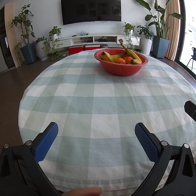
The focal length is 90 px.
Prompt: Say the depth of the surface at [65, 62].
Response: 37.6 cm.

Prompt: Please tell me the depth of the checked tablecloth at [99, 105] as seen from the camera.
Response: 19.6 cm.

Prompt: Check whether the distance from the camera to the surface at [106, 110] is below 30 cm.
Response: Yep.

